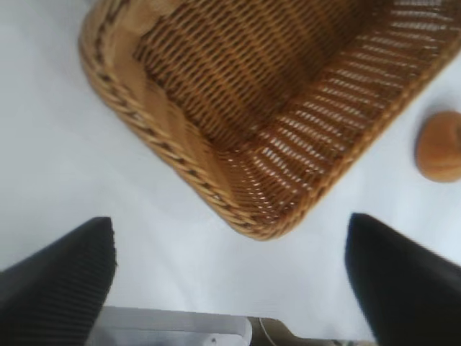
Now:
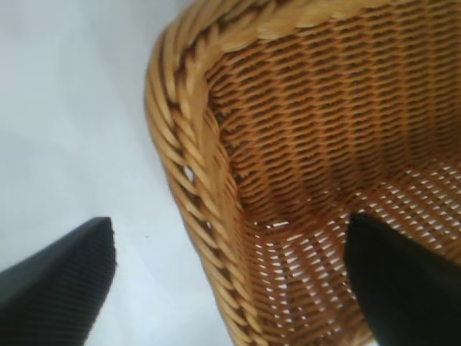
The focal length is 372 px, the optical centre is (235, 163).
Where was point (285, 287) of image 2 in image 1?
[259, 183]
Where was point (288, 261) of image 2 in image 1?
[258, 167]
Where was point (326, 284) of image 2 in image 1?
[287, 170]
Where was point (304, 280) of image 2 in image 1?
[271, 174]
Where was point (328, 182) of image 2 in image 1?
[266, 100]
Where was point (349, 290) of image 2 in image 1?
[303, 167]
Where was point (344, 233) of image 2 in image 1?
[291, 131]
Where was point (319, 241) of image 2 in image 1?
[275, 145]
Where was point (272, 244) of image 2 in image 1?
[243, 161]
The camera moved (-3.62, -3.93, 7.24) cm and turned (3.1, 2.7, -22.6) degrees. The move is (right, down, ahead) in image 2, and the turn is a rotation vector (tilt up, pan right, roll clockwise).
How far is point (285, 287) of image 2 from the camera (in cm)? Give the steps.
Same point in image 1: (259, 183)
Lens distortion: small
Corrected for the turn = (259, 183) rotated by (-3.1, -2.7, 22.6) degrees = (228, 207)
Parallax in y = 207 − 287 = -80 px
Pixels from centre = 207 − 163 = 44 px
Depth = (focal length × move down − pixels from centre × move ahead) / parallax = (372 × (-3.93) − 44 × 7.24) / (-80) = (-1461.96 − 318.56) / (-80) = -1780.52 / (-80) = 22.3 cm
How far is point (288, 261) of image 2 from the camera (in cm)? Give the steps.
Same point in image 1: (258, 167)
Lens distortion: small
Corrected for the turn = (258, 167) rotated by (-3.1, -2.7, 22.6) degrees = (234, 192)
Parallax in y = 192 − 261 = -69 px
Pixels from centre = 192 − 163 = 29 px
Depth = (focal length × move down − pixels from centre × move ahead) / parallax = (372 × (-3.93) − 29 × 7.24) / (-69) = (-1461.96 − 209.96) / (-69) = -1671.92 / (-69) = 24.2 cm
